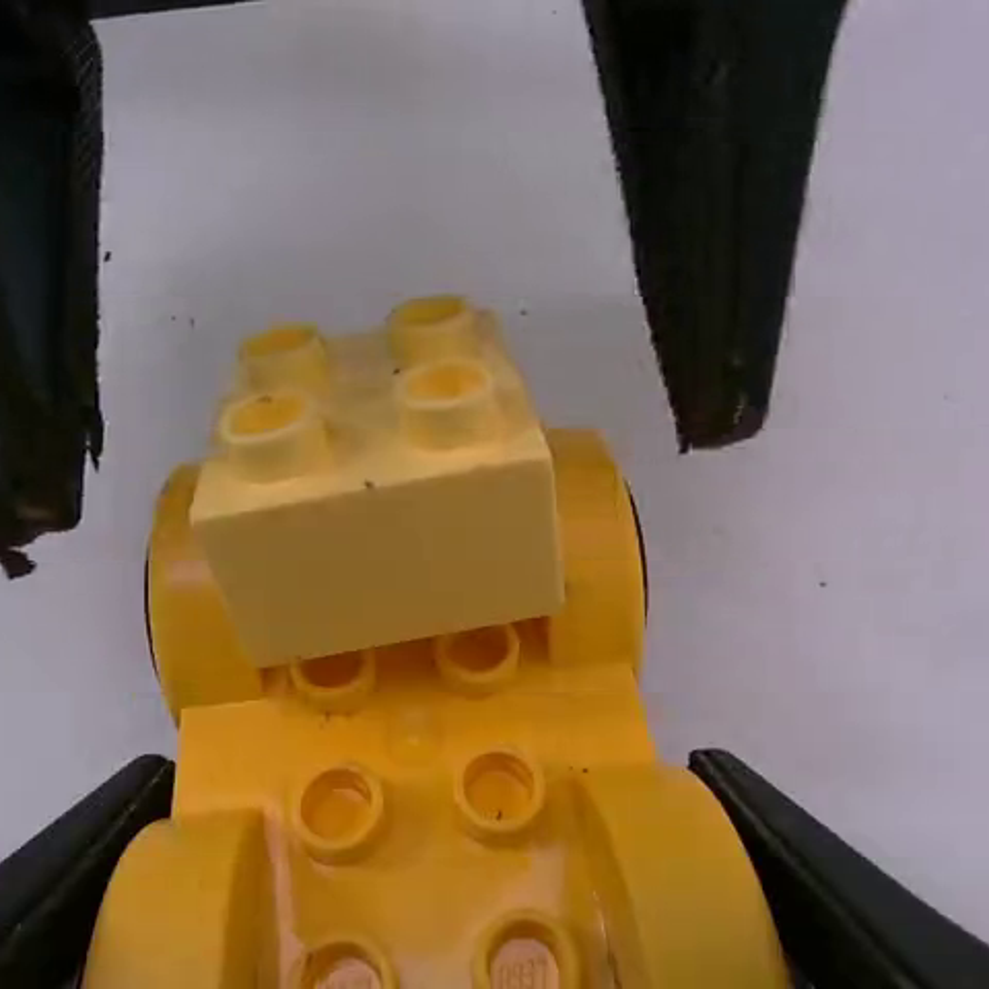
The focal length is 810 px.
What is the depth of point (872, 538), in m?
0.124
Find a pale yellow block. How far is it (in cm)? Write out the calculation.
Pixel: (394, 567)
Edges: (190, 511), (551, 445)
Size in the image = sqrt((551 - 190)**2 + (511 - 445)**2) = 367 px
Actual size ~ 3.4 cm
Distance = focal length * actual size / size in the image = 810 * 3.4 / 367 = 7.5 cm
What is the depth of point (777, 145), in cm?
6.9
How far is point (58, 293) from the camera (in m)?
0.088
